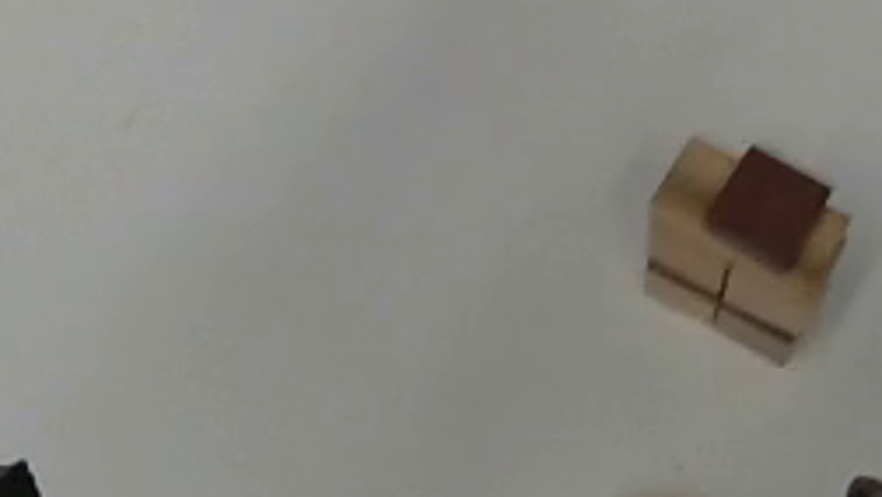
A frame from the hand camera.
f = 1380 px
> I'd like to know the width of the reddish-brown block at <775, 208>. Report lengths in centimeters.
3.1 centimeters.
> Camera-to-reddish-brown block at <775, 208> range in centimeters?
43.1 centimeters.
